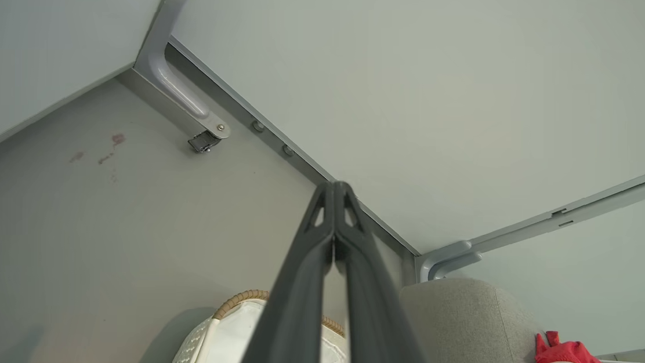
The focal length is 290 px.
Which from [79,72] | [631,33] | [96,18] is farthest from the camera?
[631,33]

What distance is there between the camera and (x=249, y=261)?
0.572 meters

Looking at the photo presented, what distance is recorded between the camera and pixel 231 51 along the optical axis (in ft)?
1.912

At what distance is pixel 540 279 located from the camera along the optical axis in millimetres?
894

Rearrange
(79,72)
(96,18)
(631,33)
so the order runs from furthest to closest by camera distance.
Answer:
(631,33) → (79,72) → (96,18)

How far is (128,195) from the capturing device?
47.0cm

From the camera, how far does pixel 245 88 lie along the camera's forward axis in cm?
63.5

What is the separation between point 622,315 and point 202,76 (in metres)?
1.566

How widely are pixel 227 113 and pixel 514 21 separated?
0.627m

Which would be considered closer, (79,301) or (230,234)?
(79,301)

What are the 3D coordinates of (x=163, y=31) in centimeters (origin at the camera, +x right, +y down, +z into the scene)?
(-26.0, -24.6, 45.0)

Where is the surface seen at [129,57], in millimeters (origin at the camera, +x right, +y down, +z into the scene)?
(-322, -208, 459)

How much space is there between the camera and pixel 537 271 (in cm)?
87.0

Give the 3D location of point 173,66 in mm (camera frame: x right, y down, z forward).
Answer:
(-349, -270, 650)

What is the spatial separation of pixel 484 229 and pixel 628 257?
42.6 centimetres

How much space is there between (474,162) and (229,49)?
60.0cm

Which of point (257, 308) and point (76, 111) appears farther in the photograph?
point (76, 111)

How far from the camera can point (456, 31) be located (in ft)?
1.581

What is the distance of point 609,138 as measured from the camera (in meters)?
0.554

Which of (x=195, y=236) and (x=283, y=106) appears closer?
(x=195, y=236)

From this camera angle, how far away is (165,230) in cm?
48.7

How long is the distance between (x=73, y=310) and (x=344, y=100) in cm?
57.0

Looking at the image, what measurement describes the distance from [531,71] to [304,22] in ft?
1.407
